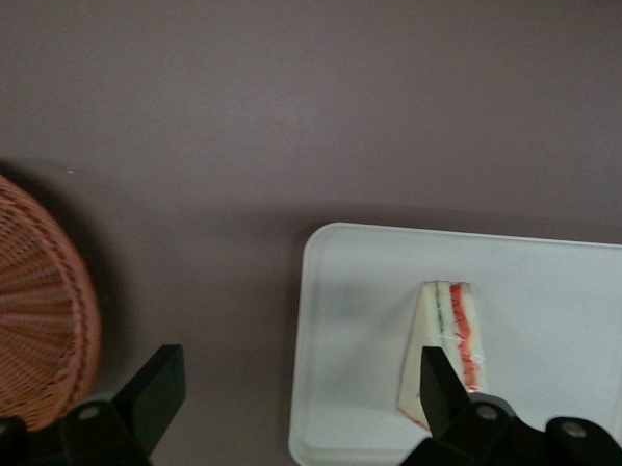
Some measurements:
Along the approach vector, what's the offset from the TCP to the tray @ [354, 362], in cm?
23.2 centimetres
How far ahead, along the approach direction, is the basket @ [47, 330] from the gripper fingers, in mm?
197 millimetres
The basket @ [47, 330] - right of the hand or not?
no
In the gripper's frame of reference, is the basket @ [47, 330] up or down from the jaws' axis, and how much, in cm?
8.1 centimetres down
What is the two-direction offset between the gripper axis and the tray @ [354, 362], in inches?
1.3 inches right, 5.2 inches down
